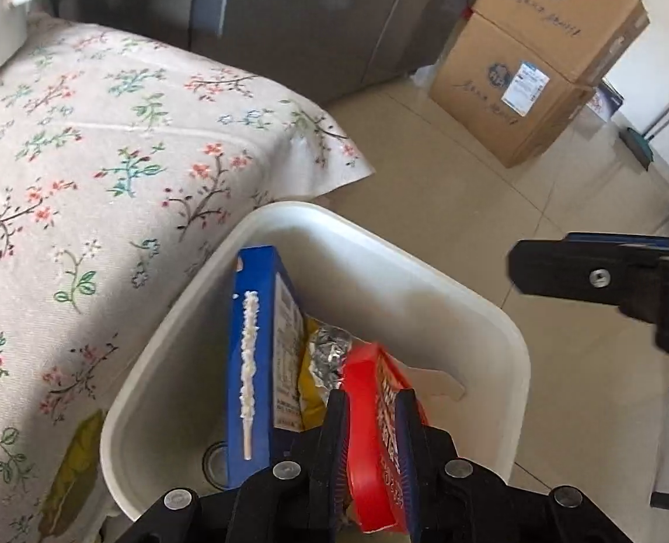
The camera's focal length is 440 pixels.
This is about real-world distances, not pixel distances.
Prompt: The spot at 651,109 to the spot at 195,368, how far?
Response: approximately 2983 millimetres

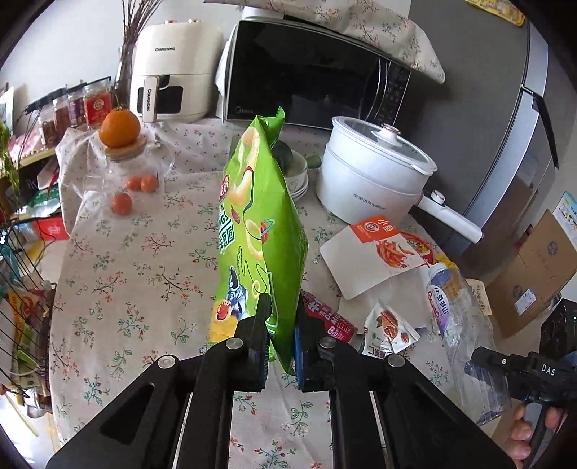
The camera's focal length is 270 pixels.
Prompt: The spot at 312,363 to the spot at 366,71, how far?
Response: approximately 596 millimetres

